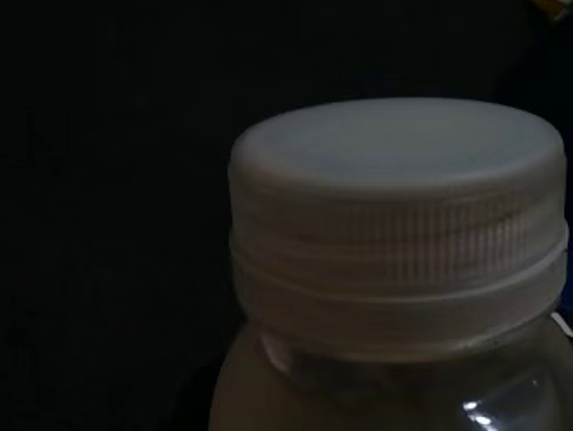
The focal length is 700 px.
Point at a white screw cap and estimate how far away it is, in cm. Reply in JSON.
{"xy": [396, 223], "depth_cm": 6.2}
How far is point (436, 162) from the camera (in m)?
0.064
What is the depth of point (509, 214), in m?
0.063
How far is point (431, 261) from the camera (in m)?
0.062
